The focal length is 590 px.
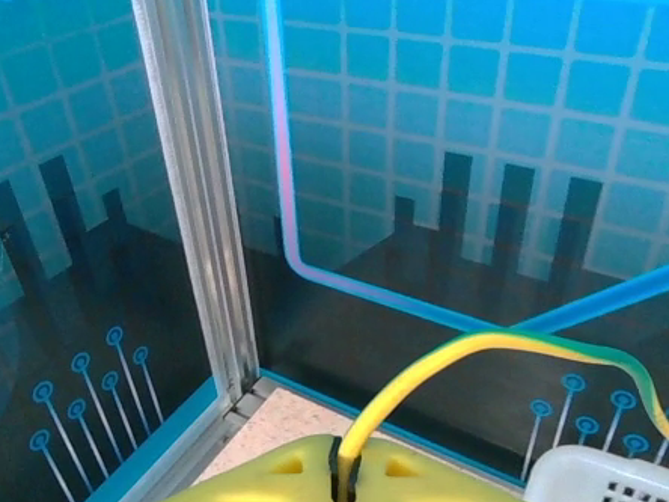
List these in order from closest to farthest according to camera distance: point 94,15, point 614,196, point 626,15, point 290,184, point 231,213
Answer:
point 626,15 < point 614,196 < point 94,15 < point 290,184 < point 231,213

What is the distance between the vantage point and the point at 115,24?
42.9 cm

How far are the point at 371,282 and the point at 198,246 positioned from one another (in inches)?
6.67

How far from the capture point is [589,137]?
360 millimetres

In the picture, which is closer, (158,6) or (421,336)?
(158,6)

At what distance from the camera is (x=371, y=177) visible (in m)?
0.46

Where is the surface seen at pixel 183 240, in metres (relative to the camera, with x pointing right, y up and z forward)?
(-0.142, 0.010, 0.551)

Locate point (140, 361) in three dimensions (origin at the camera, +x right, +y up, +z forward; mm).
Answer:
(-180, -103, 546)

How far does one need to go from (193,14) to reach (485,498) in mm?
456

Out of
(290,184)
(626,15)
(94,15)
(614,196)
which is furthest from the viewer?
(290,184)

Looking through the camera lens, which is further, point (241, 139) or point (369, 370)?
point (369, 370)

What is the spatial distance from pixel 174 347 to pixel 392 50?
1.174ft

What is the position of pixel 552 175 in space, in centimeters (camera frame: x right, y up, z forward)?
(14.3, 4.9, 38.4)

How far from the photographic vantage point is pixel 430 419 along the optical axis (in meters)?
0.56

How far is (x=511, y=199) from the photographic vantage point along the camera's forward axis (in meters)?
0.41

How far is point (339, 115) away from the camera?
0.45 meters

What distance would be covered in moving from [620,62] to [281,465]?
13.09 inches

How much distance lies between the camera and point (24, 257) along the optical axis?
0.41 meters

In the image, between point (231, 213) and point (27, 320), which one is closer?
point (27, 320)

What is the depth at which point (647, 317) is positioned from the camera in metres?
0.40

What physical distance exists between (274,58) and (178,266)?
220mm

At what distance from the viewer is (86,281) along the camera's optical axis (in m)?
0.47

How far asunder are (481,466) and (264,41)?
0.42 m
